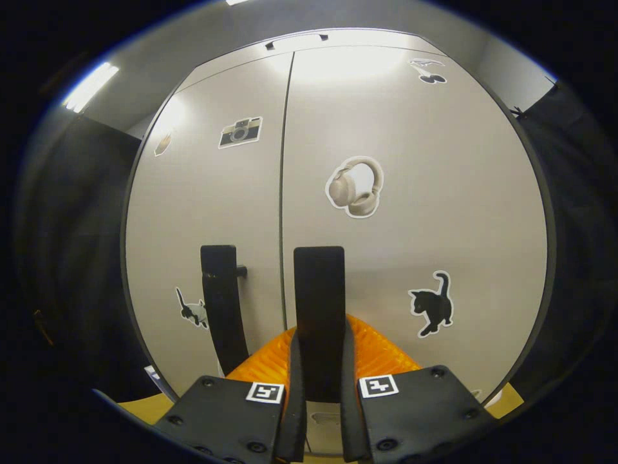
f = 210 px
The depth of the headphone sticker at (355,187) is 14.7 cm.
The depth of the cat sticker at (432,304) is 12.4 cm.
The depth of point (436,146) is 13.5 cm.
The depth of point (239,256) is 16.4 cm.
The depth of point (286,93) is 17.8 cm.
The depth of point (226,229) is 17.0 cm.
In the depth comparison of point (450,147) and point (349,97), the closer one is point (450,147).
